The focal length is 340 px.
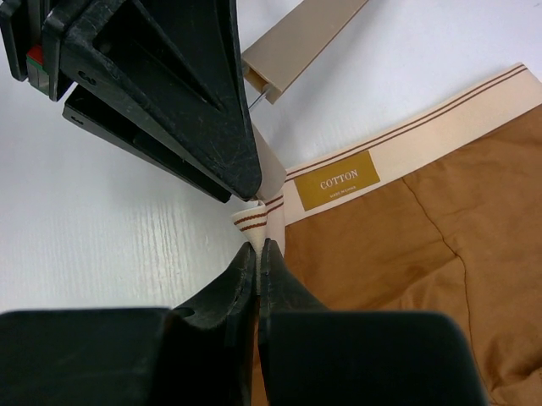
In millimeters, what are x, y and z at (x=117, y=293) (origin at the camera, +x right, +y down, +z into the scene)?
(-101, 57, 215)

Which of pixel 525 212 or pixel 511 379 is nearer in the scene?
pixel 511 379

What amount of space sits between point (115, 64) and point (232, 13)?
0.053 m

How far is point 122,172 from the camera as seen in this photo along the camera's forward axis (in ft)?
0.780

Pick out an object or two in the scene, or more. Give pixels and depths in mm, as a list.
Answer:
- underwear (381, 245): 220 mm

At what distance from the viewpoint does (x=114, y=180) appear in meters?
0.236

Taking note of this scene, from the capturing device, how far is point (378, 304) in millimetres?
209

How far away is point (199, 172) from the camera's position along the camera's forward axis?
155 mm

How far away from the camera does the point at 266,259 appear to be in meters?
0.118

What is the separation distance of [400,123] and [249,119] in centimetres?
15.4

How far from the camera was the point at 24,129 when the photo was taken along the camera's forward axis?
247mm

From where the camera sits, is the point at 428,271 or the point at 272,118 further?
the point at 272,118

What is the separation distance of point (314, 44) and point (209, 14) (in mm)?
73

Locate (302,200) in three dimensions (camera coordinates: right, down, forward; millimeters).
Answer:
(21, -3, 231)

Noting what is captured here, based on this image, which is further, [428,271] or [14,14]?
[428,271]

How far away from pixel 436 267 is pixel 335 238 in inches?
2.67

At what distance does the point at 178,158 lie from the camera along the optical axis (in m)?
0.150

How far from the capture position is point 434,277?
0.704ft
